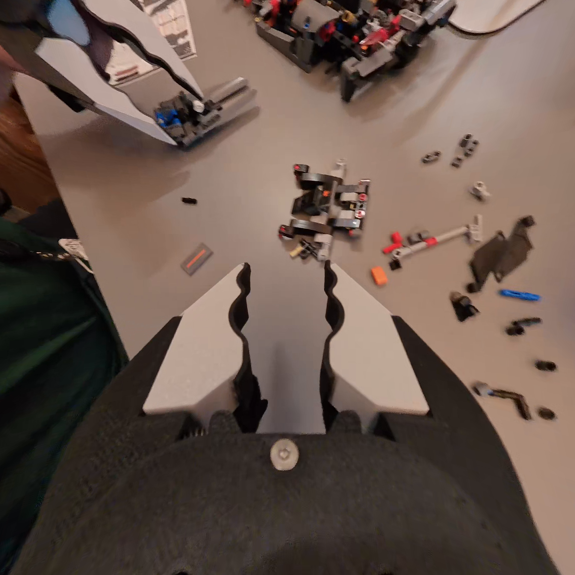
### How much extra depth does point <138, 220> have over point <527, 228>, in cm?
6.8 centimeters

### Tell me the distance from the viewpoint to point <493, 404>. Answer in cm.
17.4 centimeters

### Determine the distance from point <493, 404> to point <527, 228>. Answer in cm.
14.3 centimeters

